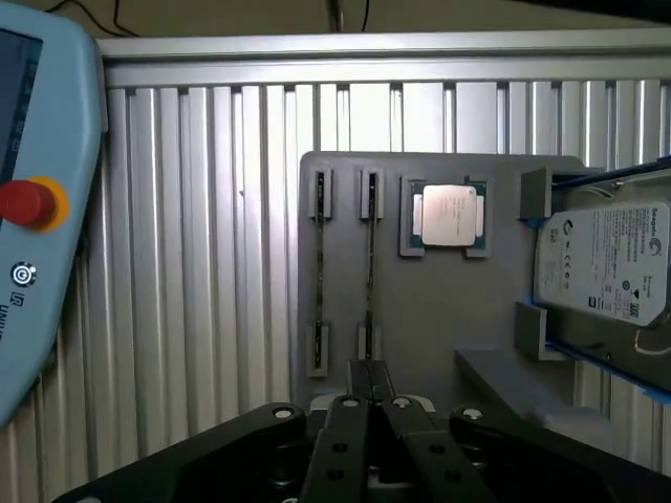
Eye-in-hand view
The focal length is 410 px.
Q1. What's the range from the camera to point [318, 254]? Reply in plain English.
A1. Around 0.303 metres.

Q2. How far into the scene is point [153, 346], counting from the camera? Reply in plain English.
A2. Maybe 0.317 metres.

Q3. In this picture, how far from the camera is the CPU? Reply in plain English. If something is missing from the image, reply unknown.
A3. 0.288 metres or so.

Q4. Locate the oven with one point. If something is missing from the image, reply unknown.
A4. unknown

